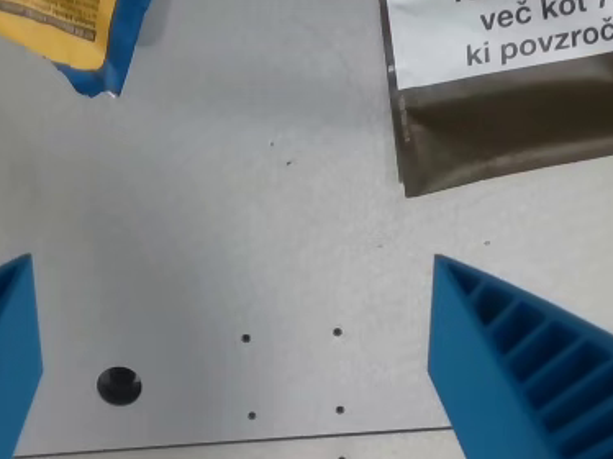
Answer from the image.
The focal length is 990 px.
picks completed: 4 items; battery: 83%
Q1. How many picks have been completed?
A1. 4 items have been picked so far.

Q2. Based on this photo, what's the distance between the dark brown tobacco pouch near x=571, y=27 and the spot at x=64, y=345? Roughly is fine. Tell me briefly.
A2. roughly 0.22 m

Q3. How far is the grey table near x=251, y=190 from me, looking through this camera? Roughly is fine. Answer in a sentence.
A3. It's about 0.36 m away.

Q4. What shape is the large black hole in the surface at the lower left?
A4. The hole is round.

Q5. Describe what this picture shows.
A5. A blue two-fingered gripper is over a grey surface with small holes, with a dark brown packet at the top right and a yellow and blue packet at the top left.

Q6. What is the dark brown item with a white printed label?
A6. A tobacco pouch, by the look of it

